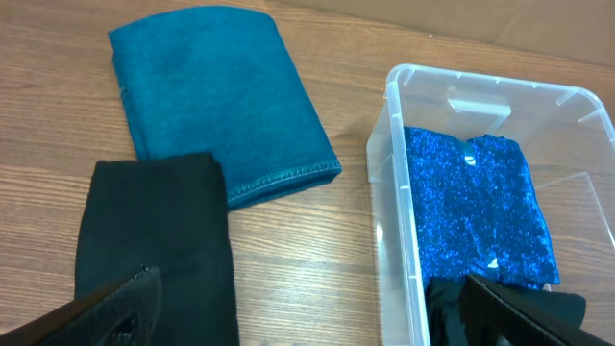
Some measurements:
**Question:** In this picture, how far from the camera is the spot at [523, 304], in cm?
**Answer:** 7.0 cm.

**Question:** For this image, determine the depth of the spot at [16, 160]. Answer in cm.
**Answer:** 37.6 cm.

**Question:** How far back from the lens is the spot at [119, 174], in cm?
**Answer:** 31.6 cm.

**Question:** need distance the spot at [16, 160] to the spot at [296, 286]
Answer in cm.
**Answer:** 37.2 cm.

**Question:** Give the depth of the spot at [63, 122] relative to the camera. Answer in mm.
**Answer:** 405 mm.

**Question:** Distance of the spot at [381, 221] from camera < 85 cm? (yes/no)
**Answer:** Yes.

